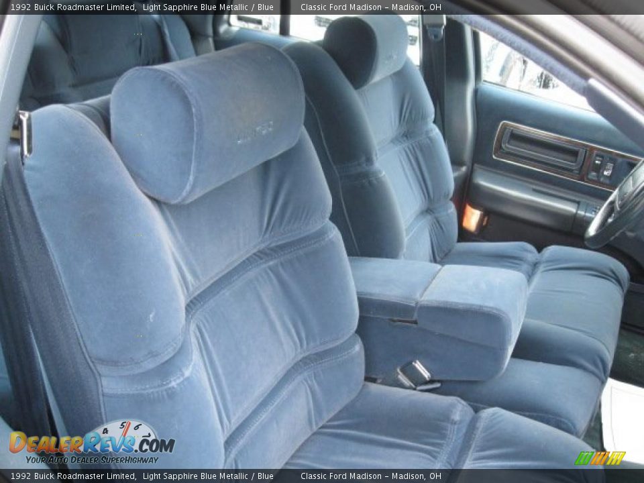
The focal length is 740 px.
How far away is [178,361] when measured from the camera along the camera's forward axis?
43.4 inches

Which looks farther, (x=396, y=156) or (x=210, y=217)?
(x=396, y=156)

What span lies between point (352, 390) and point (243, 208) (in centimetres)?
50

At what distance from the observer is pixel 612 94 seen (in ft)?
2.32

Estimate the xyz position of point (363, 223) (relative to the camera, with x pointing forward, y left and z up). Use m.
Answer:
(1.96, -0.11, 0.05)

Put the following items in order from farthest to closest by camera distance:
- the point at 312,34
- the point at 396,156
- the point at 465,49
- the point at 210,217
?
the point at 312,34 > the point at 465,49 > the point at 396,156 > the point at 210,217

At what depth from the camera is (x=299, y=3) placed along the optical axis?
3771 millimetres

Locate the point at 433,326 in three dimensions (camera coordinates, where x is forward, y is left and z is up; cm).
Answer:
(163, -25, -19)

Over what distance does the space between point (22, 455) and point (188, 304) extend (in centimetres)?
34

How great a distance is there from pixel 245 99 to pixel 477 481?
0.79m

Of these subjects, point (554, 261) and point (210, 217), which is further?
point (554, 261)

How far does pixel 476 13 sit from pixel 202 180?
0.53 metres

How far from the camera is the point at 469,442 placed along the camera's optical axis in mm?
1456

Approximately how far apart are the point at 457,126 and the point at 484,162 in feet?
0.58

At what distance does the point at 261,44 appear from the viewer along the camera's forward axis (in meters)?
1.35

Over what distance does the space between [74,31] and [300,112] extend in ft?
6.52

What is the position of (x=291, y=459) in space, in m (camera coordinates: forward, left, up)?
(1.45, 0.06, -0.43)

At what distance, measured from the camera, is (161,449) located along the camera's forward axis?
3.67ft

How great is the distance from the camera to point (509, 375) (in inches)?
67.1

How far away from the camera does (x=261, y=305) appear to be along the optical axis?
1390mm

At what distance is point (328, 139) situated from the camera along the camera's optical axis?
192 centimetres

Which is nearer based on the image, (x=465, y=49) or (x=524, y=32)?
(x=524, y=32)

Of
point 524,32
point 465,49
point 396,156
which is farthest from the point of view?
point 465,49
